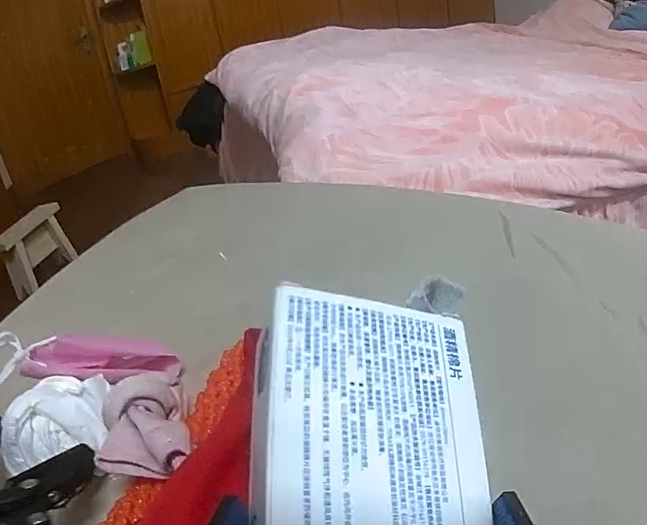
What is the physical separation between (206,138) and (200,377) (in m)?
1.709

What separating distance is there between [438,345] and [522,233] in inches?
9.46

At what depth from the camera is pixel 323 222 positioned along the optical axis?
0.412 meters

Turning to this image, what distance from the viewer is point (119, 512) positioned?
178mm

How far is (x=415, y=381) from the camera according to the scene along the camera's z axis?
127mm

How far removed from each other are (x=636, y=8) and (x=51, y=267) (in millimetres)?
2725

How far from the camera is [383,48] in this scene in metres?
1.394

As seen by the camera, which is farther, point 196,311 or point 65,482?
point 196,311

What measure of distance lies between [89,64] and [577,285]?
3.672 meters

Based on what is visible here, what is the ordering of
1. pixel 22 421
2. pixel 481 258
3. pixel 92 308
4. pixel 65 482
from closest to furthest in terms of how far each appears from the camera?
pixel 65 482 → pixel 22 421 → pixel 481 258 → pixel 92 308

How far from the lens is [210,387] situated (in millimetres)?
241

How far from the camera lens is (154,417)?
0.195 metres

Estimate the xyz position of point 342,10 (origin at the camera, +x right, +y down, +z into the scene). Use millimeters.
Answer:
(82, -1677, 2970)

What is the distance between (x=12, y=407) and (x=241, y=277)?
7.53 inches

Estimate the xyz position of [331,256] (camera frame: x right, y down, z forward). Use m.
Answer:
(0.006, -0.005, 0.361)

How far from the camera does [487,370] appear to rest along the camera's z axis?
0.233m

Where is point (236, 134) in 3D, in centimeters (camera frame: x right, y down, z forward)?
(-24.6, -36.9, 137.1)

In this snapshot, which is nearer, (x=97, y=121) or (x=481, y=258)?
(x=481, y=258)

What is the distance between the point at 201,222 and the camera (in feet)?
1.562

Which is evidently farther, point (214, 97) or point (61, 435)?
point (214, 97)

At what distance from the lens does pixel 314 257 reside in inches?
14.28

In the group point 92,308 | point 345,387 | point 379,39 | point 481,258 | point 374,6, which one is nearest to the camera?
point 345,387

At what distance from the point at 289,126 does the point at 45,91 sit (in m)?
3.268
